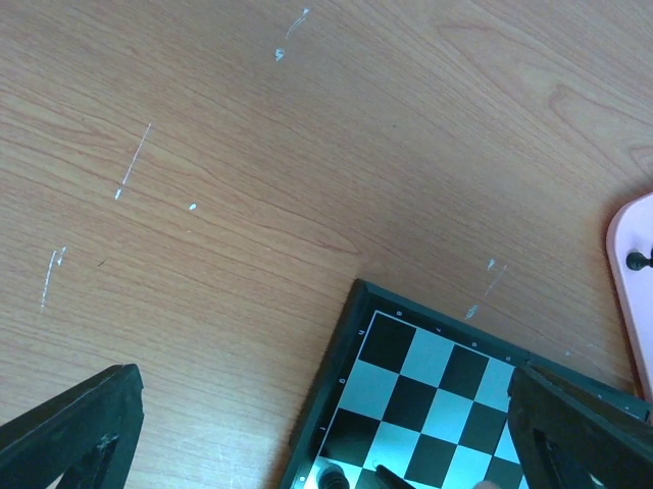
Compute the depth of the spot at (x=611, y=301) in camera coordinates. (in centimeters) -> 33.1 centimetres.
Nearer to camera: the spot at (x=430, y=245), or the spot at (x=118, y=296)? -> The spot at (x=118, y=296).
Say whether the spot at (x=255, y=465) sits closer to the lens than the spot at (x=534, y=261) does. True or false? -> True.
Is the gap between the camera and the spot at (x=108, y=296) smaller than 10 centimetres? True or false? -> False.
Say how far the spot at (x=118, y=296) is from the spot at (x=534, y=261). (in centimeters) -> 29.0 centimetres.
